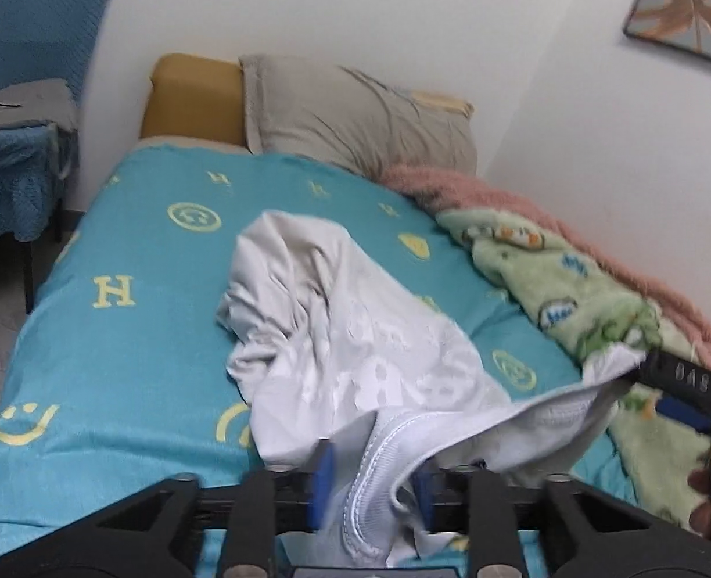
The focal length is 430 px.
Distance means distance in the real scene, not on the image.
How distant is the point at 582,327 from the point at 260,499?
0.70m

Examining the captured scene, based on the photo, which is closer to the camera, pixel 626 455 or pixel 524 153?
pixel 626 455

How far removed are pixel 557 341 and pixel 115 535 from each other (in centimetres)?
74.3

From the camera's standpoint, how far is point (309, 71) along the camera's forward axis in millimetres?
1012

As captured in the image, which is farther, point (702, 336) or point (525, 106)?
point (525, 106)

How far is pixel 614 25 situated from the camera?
3.140 feet

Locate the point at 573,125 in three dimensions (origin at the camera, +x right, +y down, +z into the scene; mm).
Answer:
(630, -506, 1105)

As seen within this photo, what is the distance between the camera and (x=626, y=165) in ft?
3.08

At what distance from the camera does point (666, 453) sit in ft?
1.36

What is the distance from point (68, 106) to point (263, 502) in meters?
1.22

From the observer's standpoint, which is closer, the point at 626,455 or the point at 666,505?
the point at 666,505

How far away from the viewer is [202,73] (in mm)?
929

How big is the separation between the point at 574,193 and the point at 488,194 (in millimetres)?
359

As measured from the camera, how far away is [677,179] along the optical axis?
80.3 centimetres

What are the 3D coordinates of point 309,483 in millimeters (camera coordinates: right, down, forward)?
(-12, 46, 97)

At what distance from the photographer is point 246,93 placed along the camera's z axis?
97.3cm

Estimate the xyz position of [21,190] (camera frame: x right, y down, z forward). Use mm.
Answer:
(-669, -226, 667)

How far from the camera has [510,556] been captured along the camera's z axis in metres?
0.06

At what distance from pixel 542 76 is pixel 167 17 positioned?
3.760 feet

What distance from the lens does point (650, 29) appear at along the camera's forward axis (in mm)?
842

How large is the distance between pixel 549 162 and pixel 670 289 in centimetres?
66.4

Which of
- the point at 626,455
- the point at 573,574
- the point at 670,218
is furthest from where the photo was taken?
the point at 670,218

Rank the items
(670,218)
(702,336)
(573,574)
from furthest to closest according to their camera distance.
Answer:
(670,218), (702,336), (573,574)
